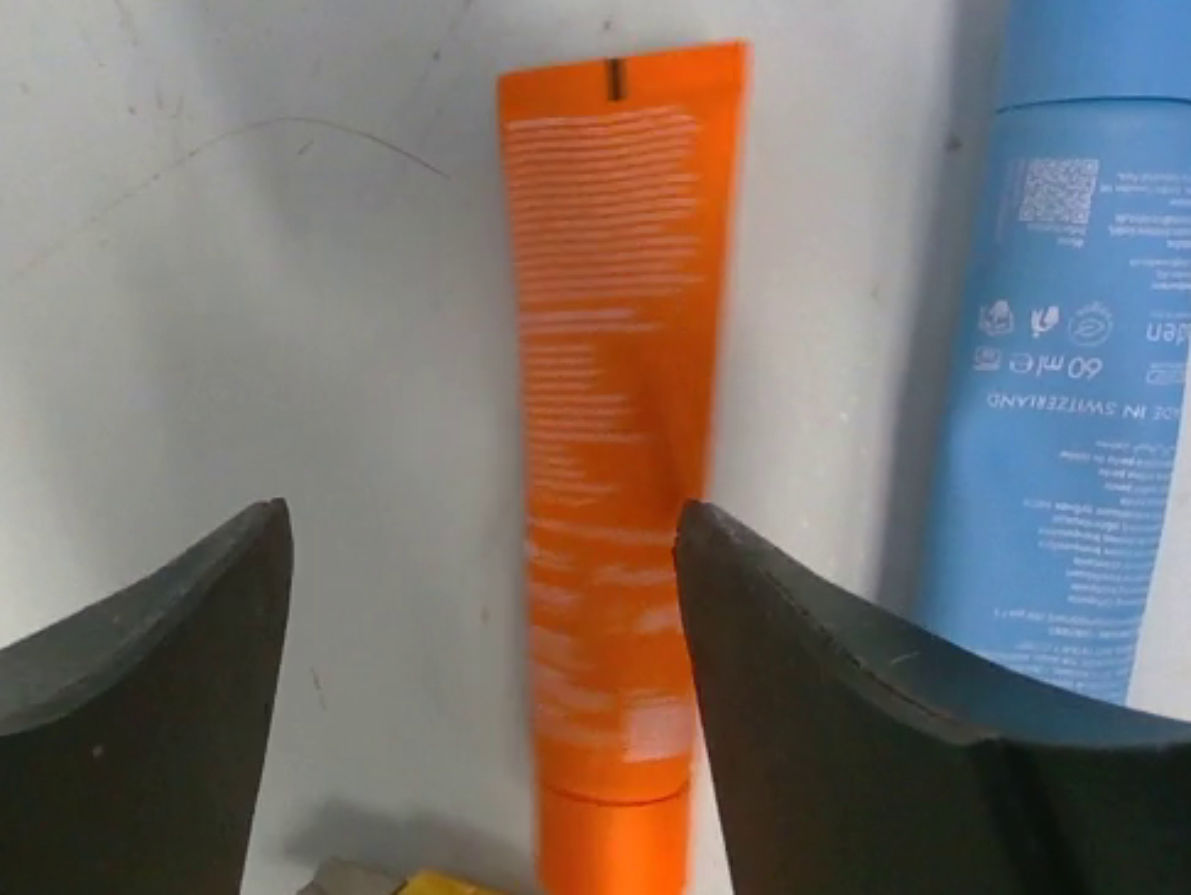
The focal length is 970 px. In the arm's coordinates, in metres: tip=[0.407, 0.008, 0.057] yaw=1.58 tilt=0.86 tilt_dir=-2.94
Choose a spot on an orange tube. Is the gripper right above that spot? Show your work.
Orange tube: pixel (611, 484)
Going straight down, the gripper lands at: (520, 469)
Offset right in the picture: about 0.020 m
Offset up in the picture: about 0.000 m
Picture right, in the arm's axes = (cos(yaw), sin(yaw)) = (cos(1.58), sin(1.58)) = (-0.009, 1.000)
Picture up, in the arm's axes = (-sin(yaw), cos(yaw)) = (-1.000, -0.009)
Move = offset right * picture right + offset up * picture up = 0.020 * (-0.009, 1.000) + 0.000 * (-1.000, -0.009) = (0.000, 0.020) m
New position = tip + move = (0.407, 0.008) + (0.000, 0.020) = (0.407, 0.028) m
Length of the move = sqrt(0.000^2 + 0.020^2) = 0.02000 m
Lined up (within 0.02 m)? 0.02000 >= 0.02, so no
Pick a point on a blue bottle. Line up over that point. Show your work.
Blue bottle: pixel (1072, 312)
Going straight down, the gripper lands at: (520, 469)
Offset right in the picture: about 0.091 m
Offset up in the picture: about 0.029 m
Picture right, in the arm's axes = (cos(yaw), sin(yaw)) = (cos(1.58), sin(1.58)) = (-0.009, 1.000)
Picture up, in the arm's axes = (-sin(yaw), cos(yaw)) = (-1.000, -0.009)
Move = offset right * picture right + offset up * picture up = 0.091 * (-0.009, 1.000) + 0.029 * (-1.000, -0.009) = (-0.030, 0.091) m
New position = tip + move = (0.407, 0.008) + (-0.030, 0.091) = (0.377, 0.099) m
Length of the move = sqrt((-0.030)^2 + 0.091^2) = 0.096 m
Lined up to begin with (within 0.02 m)? 0.096 >= 0.02, so no
